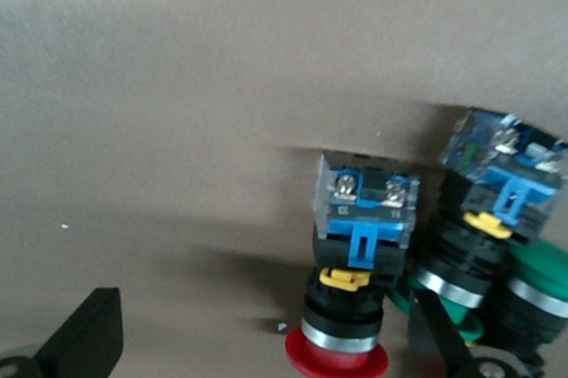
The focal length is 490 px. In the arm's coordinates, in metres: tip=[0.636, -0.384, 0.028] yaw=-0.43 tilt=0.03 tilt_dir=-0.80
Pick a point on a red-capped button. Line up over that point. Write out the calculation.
Red-capped button: pixel (346, 332)
Going straight down, the gripper lands at: (268, 282)
Offset right in the picture ≈ 0.026 m
Offset up in the picture ≈ -0.002 m
Picture right, in the arm's axes = (cos(yaw), sin(yaw)) = (cos(-0.43), sin(-0.43)) = (0.909, -0.417)
Picture up, in the arm's axes = (-sin(yaw), cos(yaw)) = (0.417, 0.909)
Move = offset right × picture right + offset up × picture up = 0.026 × (0.909, -0.417) + (-0.002) × (0.417, 0.909) = (0.023, -0.013) m
New position = tip + move = (0.636, -0.384) + (0.023, -0.013) = (0.659, -0.397) m
Length of the move = √(0.023² + (-0.013)²) = 0.026 m
Lined up to begin with (within 0.02 m)? 0.026 ≥ 0.02, so no
